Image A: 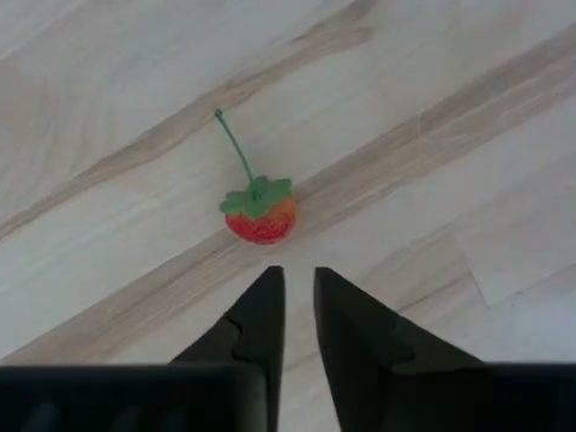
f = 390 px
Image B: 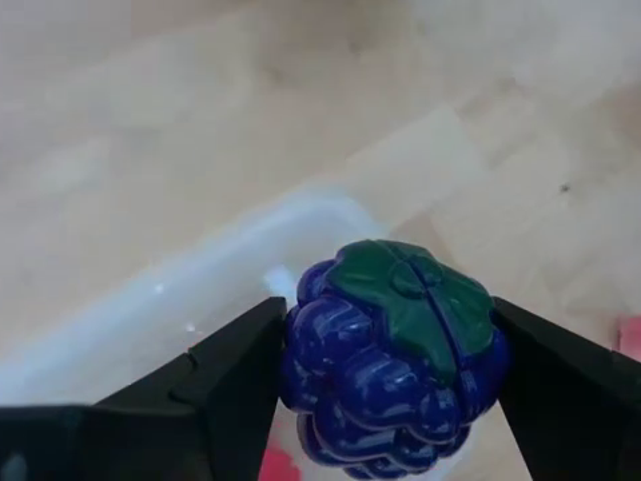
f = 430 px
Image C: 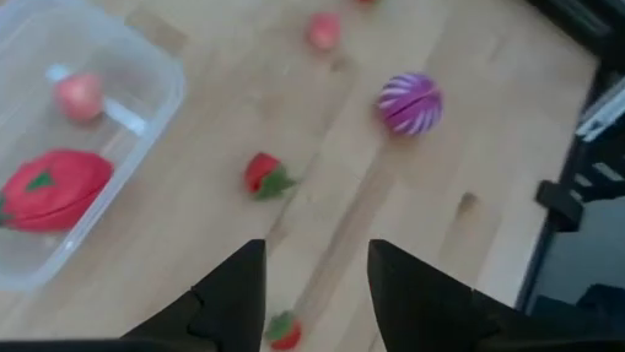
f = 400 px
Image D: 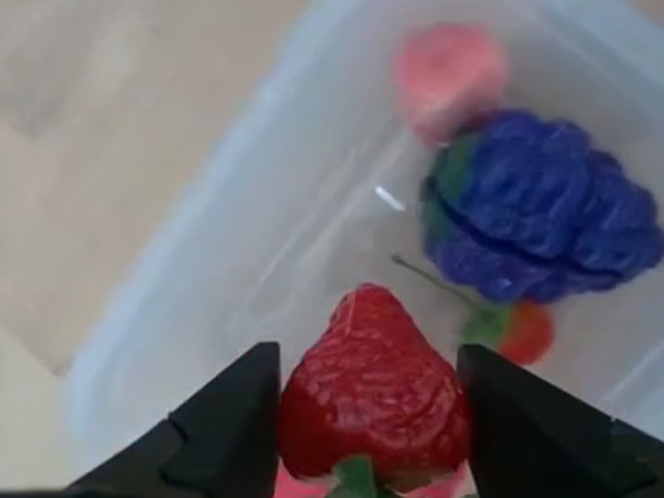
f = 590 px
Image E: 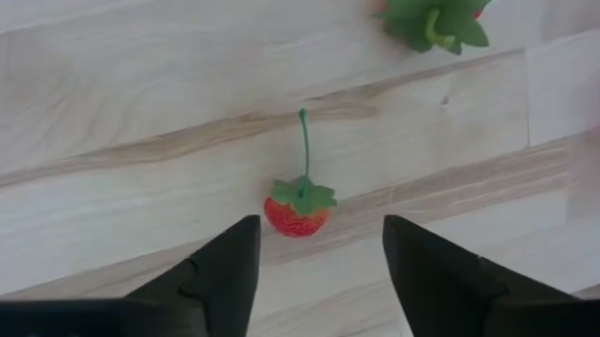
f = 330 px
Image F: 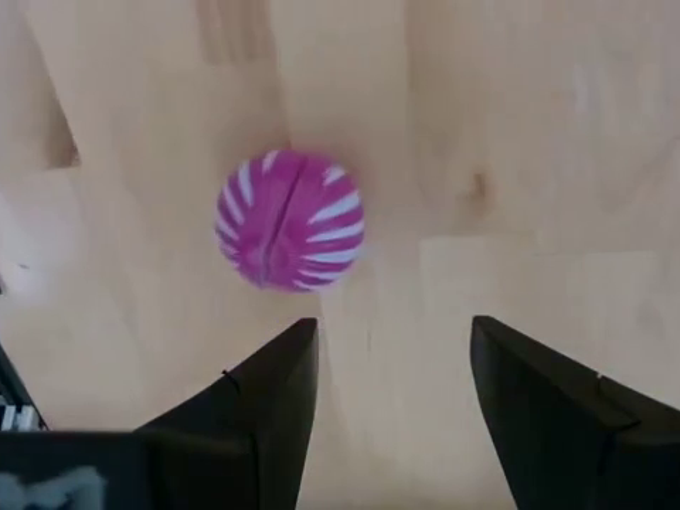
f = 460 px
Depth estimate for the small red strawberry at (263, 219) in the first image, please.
The small red strawberry at (263, 219) in the first image sits about 5 inches away.
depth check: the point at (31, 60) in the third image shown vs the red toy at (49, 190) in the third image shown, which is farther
I'd go with the point at (31, 60) in the third image shown.
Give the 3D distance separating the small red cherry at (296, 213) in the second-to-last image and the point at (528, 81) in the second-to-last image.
~5 inches
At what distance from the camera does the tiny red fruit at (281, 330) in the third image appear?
Its depth is about 11 inches.
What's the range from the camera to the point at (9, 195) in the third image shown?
Roughly 9 inches from the viewpoint.
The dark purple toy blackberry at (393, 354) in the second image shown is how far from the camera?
The dark purple toy blackberry at (393, 354) in the second image shown sits about 3 inches away.
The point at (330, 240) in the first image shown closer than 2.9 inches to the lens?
no
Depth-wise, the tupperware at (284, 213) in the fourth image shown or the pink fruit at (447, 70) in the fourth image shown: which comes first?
The pink fruit is in front.
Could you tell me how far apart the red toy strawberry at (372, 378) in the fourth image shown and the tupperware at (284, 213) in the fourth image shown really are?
roughly 4 inches
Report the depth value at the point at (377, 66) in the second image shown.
Roughly 9 inches.
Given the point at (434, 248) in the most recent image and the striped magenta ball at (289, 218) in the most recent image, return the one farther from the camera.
The point at (434, 248) in the most recent image is deeper.
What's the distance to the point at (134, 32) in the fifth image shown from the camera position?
Somewhere near 5 inches.
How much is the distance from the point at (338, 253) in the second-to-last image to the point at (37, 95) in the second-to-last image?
roughly 5 inches
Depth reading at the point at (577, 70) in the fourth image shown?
That's 7 inches.
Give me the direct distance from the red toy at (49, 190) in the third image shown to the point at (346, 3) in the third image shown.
Estimated: 12 inches.
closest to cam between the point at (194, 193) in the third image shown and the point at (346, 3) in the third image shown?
The closer one is the point at (194, 193) in the third image shown.
